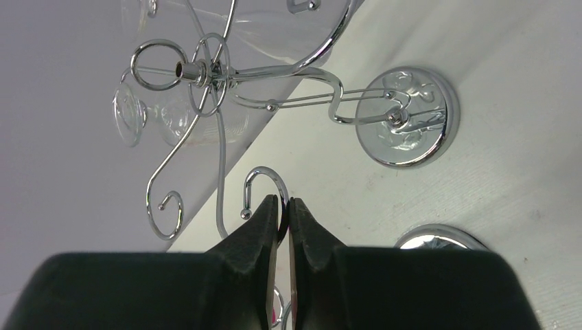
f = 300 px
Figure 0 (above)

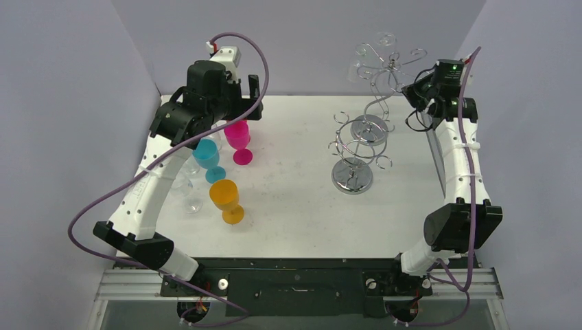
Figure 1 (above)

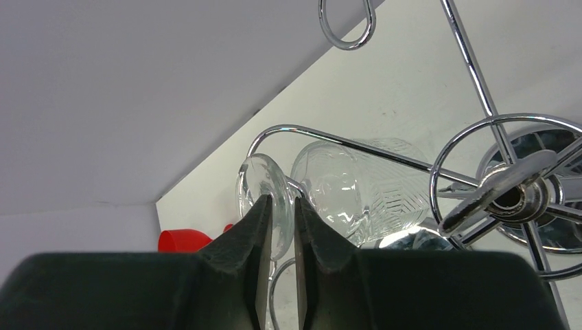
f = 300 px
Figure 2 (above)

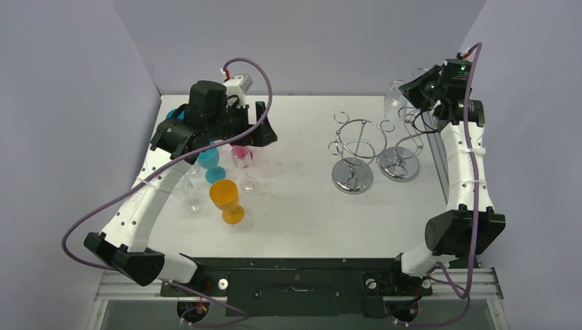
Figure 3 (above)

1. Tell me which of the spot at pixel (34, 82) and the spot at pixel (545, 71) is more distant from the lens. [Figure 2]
Of the spot at pixel (34, 82) and the spot at pixel (545, 71), the more remote from the camera is the spot at pixel (34, 82).
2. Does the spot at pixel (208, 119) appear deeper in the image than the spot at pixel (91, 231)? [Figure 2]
No
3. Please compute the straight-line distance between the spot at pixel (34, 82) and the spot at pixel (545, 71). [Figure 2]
From the spot at pixel (34, 82) to the spot at pixel (545, 71) it is 0.673 metres.
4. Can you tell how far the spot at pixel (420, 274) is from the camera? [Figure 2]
Relative to the camera, the spot at pixel (420, 274) sits at a depth of 0.032 metres.
